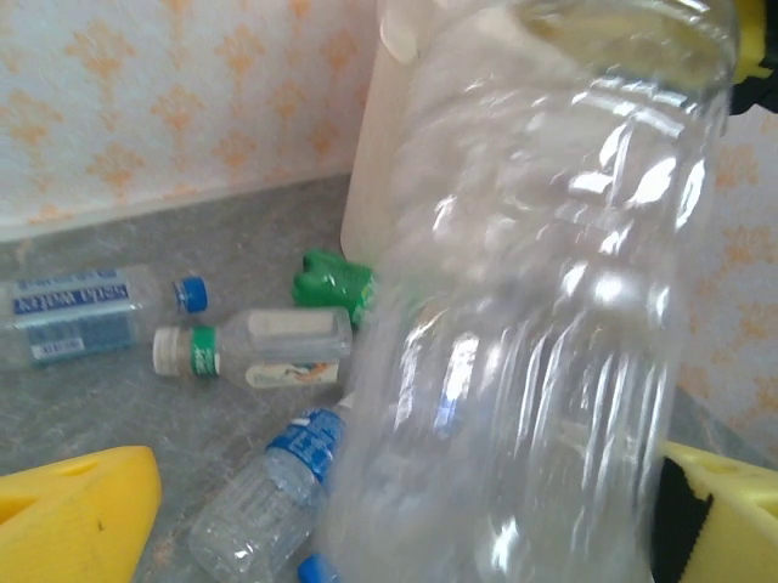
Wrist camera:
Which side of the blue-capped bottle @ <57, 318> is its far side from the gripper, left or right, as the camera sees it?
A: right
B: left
B: left
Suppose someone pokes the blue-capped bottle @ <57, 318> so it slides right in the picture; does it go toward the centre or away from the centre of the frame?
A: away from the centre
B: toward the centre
B: toward the centre
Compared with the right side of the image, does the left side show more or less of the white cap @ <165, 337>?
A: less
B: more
B: more
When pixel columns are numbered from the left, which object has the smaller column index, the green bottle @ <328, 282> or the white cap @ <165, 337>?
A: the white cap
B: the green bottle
A: the white cap
